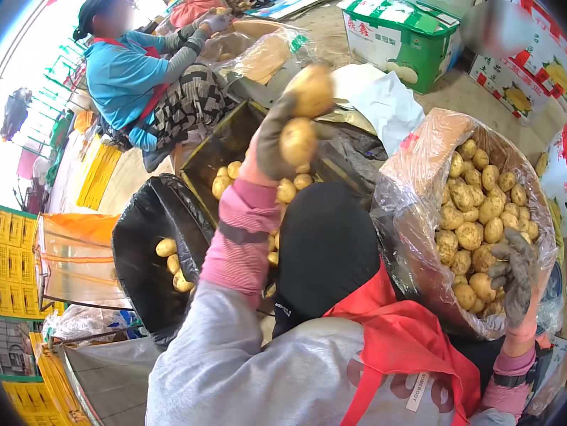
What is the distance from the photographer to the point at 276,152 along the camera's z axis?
0.947 ft

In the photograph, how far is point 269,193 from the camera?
32.7 centimetres

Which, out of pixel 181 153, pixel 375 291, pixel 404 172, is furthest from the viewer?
pixel 181 153

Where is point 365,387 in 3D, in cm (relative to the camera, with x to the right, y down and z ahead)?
(8.2, 17.4, 15.4)

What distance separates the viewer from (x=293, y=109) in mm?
260

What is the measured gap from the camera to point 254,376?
15.6 cm

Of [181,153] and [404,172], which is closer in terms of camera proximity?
[404,172]

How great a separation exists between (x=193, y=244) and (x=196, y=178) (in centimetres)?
39.6

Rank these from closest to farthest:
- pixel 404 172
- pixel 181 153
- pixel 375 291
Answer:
pixel 375 291 < pixel 404 172 < pixel 181 153

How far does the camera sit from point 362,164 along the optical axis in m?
0.740

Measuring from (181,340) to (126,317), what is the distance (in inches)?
37.68

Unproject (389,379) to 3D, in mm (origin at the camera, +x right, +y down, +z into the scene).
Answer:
(128, 199, 182)

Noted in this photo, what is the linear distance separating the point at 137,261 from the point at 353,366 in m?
0.881

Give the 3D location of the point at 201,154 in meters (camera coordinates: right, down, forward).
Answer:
(-0.323, -0.228, 0.789)

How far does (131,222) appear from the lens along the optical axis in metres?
0.745

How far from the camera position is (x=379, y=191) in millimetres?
480

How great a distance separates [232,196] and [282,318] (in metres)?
0.255

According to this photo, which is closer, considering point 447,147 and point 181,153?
point 447,147

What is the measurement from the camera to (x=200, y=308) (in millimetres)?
255

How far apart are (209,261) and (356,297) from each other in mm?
249

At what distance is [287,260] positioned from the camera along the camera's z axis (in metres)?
0.378

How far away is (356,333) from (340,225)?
0.180m
